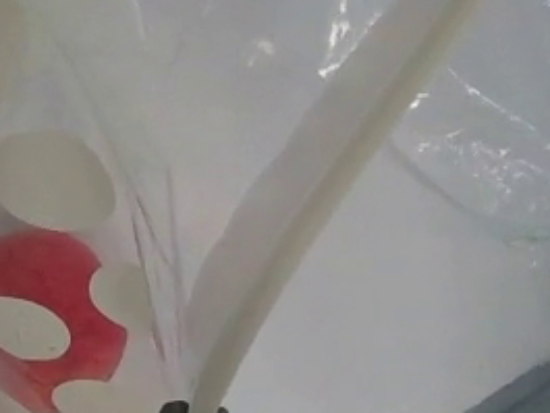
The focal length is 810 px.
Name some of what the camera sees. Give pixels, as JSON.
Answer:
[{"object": "white zipper", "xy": [322, 162]}]

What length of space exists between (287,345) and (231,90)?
0.448 feet

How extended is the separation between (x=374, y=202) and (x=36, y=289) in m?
0.220

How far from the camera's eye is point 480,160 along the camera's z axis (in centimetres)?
50.1

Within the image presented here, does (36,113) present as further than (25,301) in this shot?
Yes

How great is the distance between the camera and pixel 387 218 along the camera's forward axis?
1.518 ft

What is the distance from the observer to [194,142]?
15.35 inches

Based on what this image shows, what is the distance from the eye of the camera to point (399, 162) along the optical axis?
462 mm

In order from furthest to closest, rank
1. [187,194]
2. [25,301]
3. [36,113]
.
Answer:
[187,194] → [36,113] → [25,301]

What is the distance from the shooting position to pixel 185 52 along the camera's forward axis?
38.3 centimetres

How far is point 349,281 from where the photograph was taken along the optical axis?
45.2 centimetres

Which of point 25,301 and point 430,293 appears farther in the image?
point 430,293

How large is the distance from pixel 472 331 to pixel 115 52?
29.2cm

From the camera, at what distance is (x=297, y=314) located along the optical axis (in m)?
0.433

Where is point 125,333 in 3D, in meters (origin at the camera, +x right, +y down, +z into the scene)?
(-0.057, 0.048, 0.301)

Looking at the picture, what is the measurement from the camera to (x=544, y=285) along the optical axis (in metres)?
0.559

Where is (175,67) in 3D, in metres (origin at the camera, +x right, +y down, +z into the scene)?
(-0.046, -0.063, 0.381)
